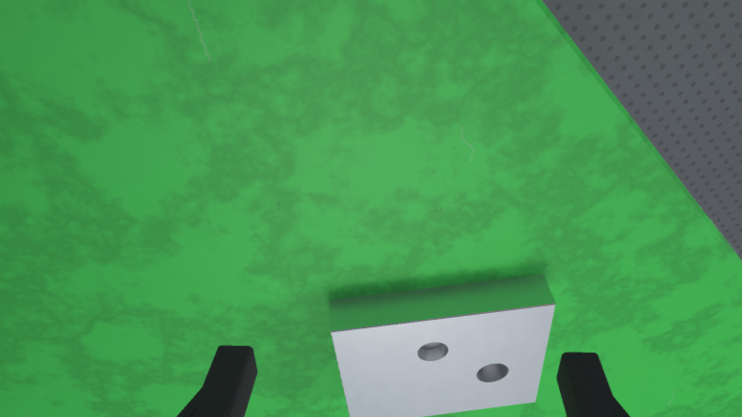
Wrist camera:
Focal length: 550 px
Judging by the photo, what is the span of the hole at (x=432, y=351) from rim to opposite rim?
approx. 1.7 cm

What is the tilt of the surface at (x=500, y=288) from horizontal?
approx. 90 degrees

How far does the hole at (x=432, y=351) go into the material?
approx. 0.8 cm

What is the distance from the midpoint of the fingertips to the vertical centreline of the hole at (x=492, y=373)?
approx. 16.2 cm

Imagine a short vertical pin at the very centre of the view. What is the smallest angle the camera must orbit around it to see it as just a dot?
approx. 40 degrees

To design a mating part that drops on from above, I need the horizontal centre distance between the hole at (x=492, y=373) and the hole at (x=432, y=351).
approx. 4.5 cm

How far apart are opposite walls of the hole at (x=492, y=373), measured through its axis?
approx. 1.9 cm

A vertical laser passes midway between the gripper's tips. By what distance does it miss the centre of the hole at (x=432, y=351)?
approx. 12.6 cm

